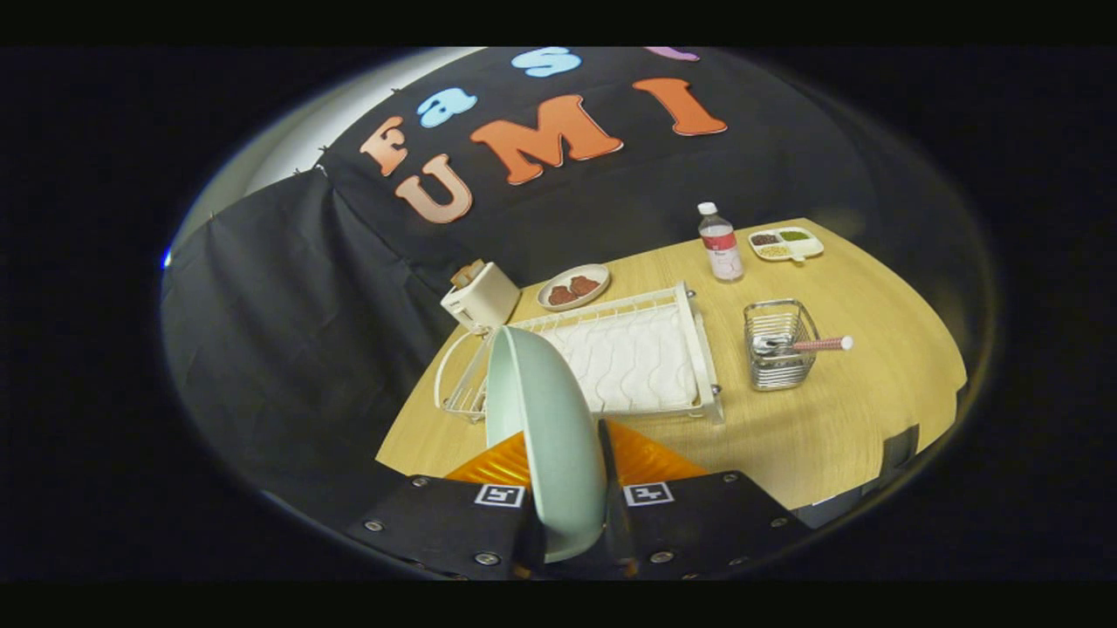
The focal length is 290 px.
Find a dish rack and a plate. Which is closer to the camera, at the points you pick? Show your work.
Dish rack: at (630, 341), depth ≈ 47.4 cm
Plate: at (591, 271), depth ≈ 73.3 cm
Comparison: 47.4 < 73.3
Closer to the camera: dish rack
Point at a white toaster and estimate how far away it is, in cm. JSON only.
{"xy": [478, 303], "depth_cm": 67.8}
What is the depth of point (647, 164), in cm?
58.4
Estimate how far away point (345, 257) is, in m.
0.825
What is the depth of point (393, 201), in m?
0.785
